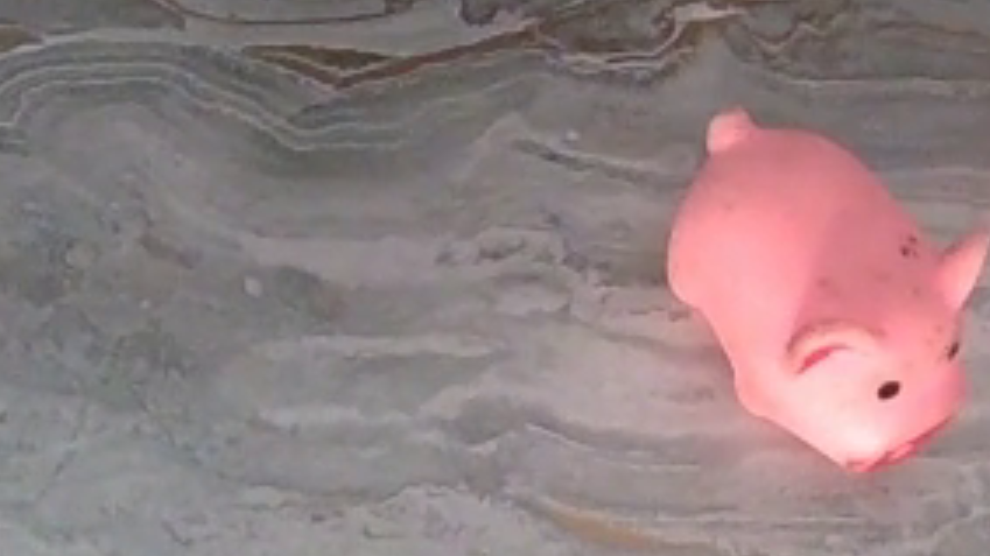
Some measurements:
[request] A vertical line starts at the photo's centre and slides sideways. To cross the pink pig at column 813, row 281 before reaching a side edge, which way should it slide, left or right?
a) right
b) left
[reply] a
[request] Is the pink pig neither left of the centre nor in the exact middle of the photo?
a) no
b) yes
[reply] b
